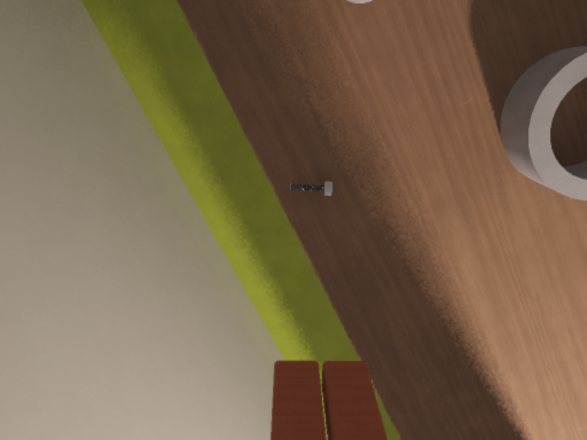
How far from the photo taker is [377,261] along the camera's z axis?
402 mm

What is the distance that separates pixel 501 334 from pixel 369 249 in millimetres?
148

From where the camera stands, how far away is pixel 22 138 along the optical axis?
1.834 ft

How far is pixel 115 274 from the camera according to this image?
621 mm

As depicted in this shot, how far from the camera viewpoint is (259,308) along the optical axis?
1.112 m

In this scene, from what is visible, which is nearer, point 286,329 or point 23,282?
point 23,282

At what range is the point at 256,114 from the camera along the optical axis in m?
0.365

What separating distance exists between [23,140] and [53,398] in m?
0.307

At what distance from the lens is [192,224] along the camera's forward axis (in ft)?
3.146

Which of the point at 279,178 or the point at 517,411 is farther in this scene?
the point at 517,411

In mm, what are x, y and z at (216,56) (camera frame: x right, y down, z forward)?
(-59, -124, 352)

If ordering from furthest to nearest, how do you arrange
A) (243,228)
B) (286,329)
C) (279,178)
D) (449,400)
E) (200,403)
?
(286,329)
(243,228)
(200,403)
(449,400)
(279,178)

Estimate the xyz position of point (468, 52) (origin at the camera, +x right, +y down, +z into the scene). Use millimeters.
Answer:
(131, -126, 347)

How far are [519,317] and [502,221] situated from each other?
3.74 inches

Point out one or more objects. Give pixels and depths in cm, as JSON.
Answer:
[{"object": "bolt", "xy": [314, 187], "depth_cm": 37.4}]

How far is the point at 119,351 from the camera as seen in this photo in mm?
562

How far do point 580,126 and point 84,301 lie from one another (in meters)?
0.527

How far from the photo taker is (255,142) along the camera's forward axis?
0.372 metres
